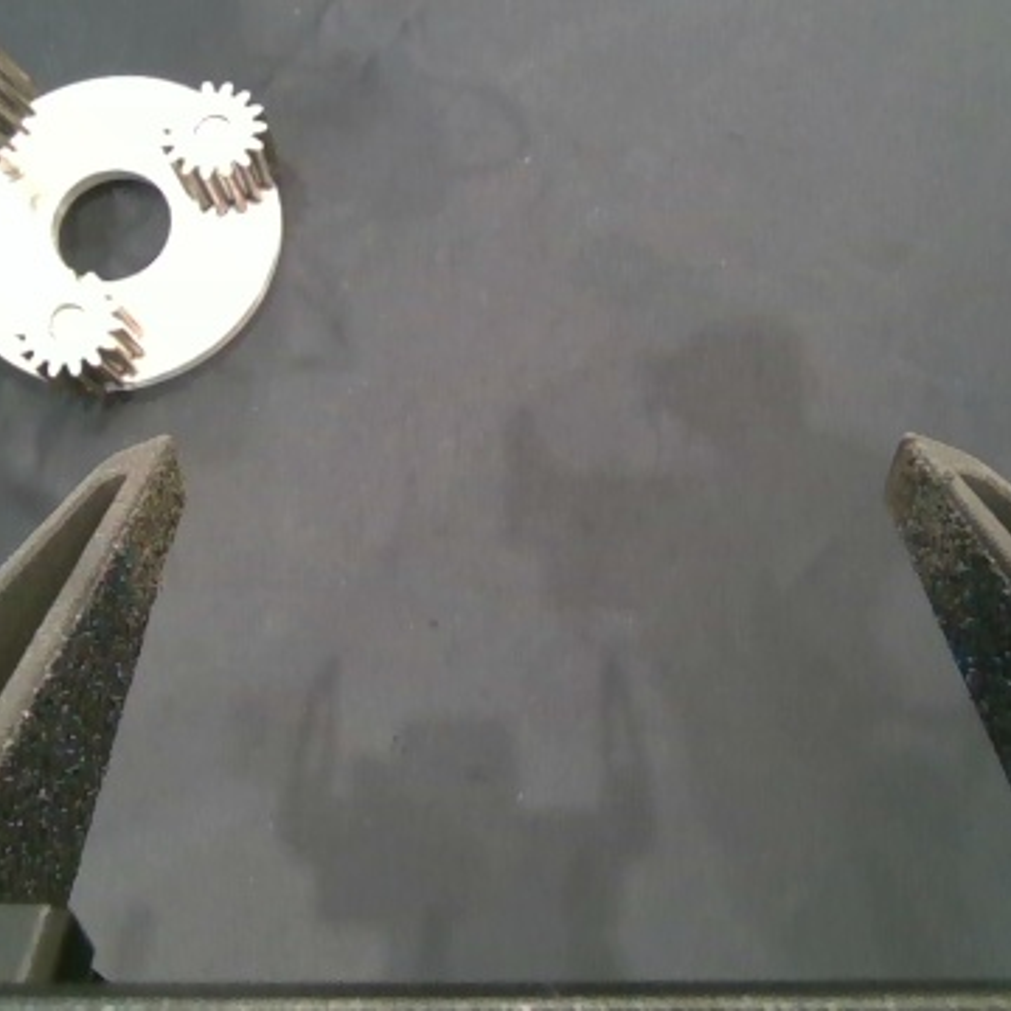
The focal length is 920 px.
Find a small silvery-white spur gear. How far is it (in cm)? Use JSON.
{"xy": [80, 341], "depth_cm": 34.9}
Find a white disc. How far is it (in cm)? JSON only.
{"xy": [91, 141], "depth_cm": 37.5}
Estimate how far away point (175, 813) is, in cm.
33.4
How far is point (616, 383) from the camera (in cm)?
36.3
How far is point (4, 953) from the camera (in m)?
0.06
